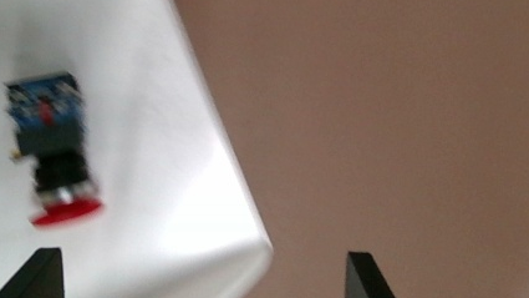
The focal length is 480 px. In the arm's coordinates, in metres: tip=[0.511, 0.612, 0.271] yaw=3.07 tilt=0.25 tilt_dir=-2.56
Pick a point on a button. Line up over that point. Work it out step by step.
Button: pixel (52, 149)
Spot straight below the gripper: (178, 191)
Gap right in the image ≈ -0.073 m
Gap up in the image ≈ 0.030 m
Image right, in the arm's axes = (cos(yaw), sin(yaw)) = (cos(3.07), sin(3.07)) = (-0.997, 0.072)
Image up, in the arm's axes = (-sin(yaw), cos(yaw)) = (-0.072, -0.997)
Move = gap right * image right + gap up * image up = -0.073 * (-0.997, 0.072) + 0.030 * (-0.072, -0.997) = (0.071, -0.035) m
Target = tip + move = (0.511, 0.612) + (0.071, -0.035) = (0.582, 0.577) m
Length of the move = sqrt(0.071^2 + (-0.035)^2) = 0.079 m
Lined up before moving (within 0.02 m)? 0.079 >= 0.02, so no
